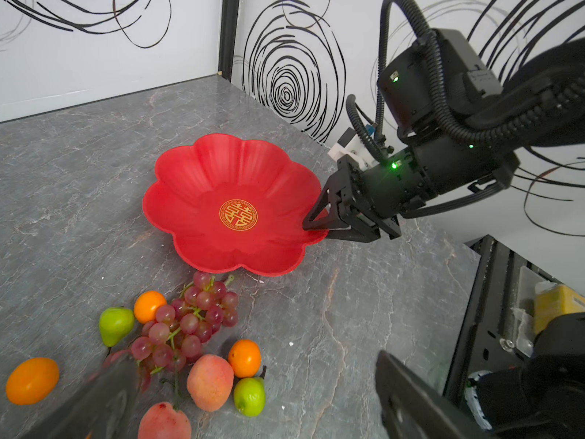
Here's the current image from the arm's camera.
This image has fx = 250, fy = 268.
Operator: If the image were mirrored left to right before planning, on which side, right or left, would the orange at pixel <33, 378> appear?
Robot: right
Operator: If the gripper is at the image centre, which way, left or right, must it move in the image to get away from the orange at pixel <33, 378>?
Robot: right
